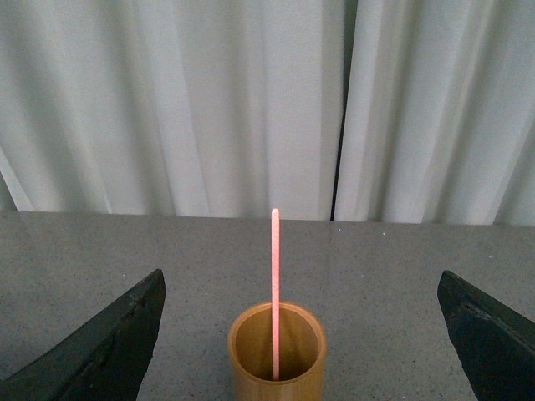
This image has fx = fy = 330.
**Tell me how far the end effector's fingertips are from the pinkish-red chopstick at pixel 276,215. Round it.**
19 cm

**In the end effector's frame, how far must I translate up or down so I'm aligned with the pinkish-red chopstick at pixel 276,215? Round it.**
down 8 cm

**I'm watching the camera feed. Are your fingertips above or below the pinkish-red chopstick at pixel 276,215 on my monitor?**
below

